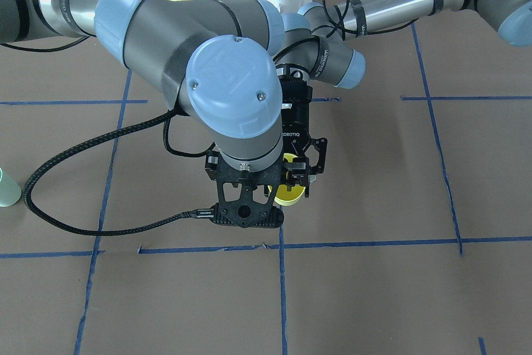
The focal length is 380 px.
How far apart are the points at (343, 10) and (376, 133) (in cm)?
30.3
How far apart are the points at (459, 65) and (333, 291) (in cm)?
73.4
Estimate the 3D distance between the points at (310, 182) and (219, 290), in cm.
31.5
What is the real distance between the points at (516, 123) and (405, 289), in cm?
55.7
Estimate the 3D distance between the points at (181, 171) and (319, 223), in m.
0.349
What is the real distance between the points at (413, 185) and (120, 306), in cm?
69.8
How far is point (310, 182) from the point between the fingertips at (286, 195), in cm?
4.8
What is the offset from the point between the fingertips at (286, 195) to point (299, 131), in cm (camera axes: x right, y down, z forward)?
2.3, -11.3, 0.5
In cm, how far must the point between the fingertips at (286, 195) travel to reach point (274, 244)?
20.3
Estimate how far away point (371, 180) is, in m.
0.914
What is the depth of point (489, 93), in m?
1.035
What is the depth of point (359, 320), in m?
0.778
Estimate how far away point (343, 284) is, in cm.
80.8
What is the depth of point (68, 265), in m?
0.800
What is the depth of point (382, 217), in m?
0.876
